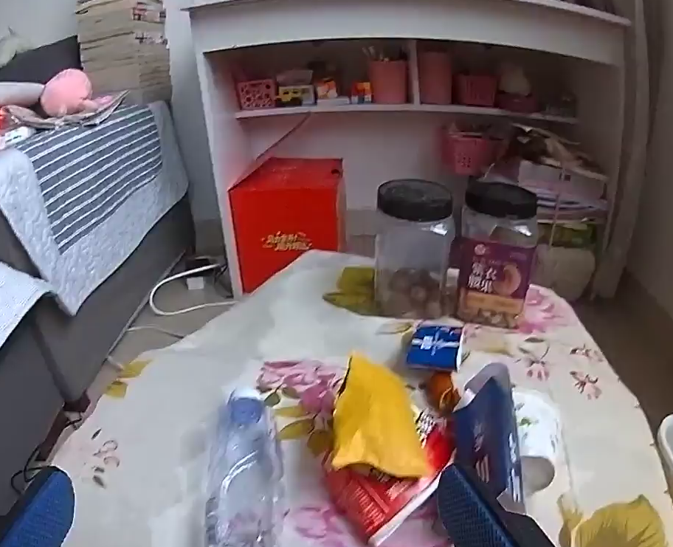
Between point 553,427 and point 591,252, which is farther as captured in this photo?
point 591,252

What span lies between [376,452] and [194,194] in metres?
1.217

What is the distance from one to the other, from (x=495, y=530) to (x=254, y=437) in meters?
0.345

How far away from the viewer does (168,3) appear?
1.119 meters

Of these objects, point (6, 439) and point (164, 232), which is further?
point (164, 232)

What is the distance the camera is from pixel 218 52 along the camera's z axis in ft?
2.959

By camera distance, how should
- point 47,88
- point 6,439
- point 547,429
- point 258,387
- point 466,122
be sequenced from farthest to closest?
point 466,122 → point 47,88 → point 6,439 → point 258,387 → point 547,429

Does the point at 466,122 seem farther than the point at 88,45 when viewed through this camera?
Yes

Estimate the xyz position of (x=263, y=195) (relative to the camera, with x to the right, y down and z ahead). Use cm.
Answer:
(-17.0, -18.7, 106.8)

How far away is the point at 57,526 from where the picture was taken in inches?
3.08

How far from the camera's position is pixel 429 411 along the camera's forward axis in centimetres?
43.4

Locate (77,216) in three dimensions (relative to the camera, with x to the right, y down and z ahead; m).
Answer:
(-0.484, -0.124, 0.764)

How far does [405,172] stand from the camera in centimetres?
141.4

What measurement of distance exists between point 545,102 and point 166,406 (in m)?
1.206

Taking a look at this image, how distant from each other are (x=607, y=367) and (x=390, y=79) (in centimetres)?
92.3

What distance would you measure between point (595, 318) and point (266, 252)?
2.850ft

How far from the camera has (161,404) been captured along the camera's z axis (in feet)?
1.463

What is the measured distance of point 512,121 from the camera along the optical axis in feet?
3.917

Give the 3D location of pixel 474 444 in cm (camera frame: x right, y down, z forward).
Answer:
(11.1, 12.7, 32.3)

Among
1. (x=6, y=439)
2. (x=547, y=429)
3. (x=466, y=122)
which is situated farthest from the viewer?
(x=466, y=122)

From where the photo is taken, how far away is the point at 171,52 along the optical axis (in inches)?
46.50

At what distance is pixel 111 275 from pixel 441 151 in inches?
40.21

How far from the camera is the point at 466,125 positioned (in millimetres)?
1304
